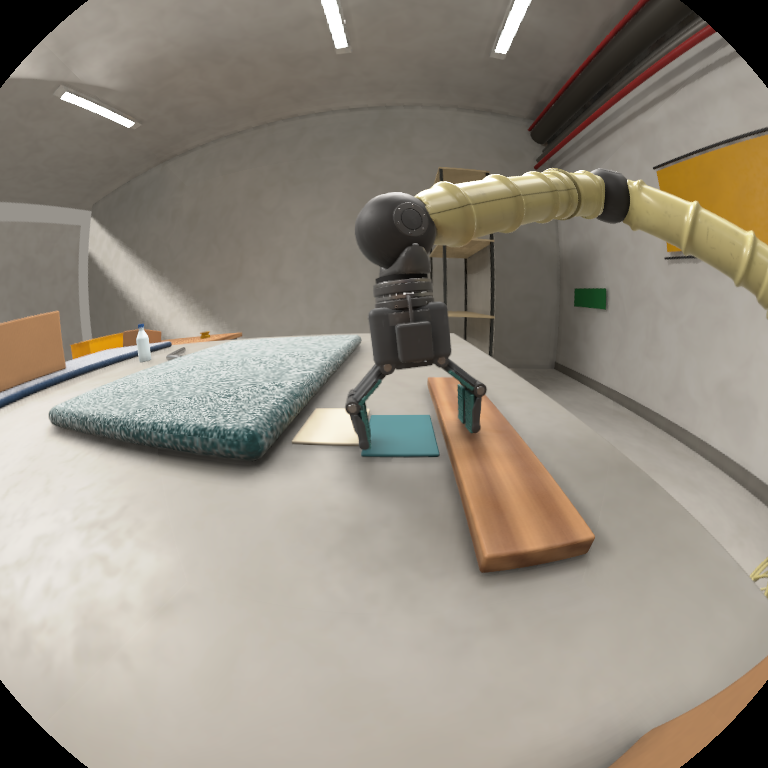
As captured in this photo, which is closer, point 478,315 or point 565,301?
point 478,315

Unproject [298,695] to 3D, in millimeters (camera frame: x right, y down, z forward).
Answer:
(-43, 155, 81)

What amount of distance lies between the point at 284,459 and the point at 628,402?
335.5 cm

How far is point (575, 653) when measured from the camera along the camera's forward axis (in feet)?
0.28

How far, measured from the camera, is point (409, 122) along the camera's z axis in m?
3.12

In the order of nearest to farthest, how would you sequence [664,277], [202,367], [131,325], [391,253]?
[391,253] < [202,367] < [664,277] < [131,325]

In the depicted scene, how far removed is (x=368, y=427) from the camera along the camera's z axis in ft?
1.07

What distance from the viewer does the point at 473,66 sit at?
6.401 ft

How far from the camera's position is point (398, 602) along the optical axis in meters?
0.15

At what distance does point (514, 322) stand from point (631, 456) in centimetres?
278.2

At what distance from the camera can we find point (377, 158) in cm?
333.7

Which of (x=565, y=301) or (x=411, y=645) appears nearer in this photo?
(x=411, y=645)

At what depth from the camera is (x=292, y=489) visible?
264 millimetres

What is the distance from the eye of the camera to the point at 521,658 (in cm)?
9.5

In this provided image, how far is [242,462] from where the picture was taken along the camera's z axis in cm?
30.7

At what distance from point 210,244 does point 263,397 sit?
15.905ft

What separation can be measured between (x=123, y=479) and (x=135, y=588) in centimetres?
18.4

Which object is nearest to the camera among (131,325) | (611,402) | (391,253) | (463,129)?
(391,253)

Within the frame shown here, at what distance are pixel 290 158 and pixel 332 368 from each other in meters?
4.54

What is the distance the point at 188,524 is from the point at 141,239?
637.8 centimetres

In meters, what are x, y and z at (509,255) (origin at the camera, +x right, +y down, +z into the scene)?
(1.795, -1.838, 3.640)

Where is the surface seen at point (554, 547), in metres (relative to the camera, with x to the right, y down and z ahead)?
(0.116, 0.111, 0.154)

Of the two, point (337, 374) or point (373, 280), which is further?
point (373, 280)
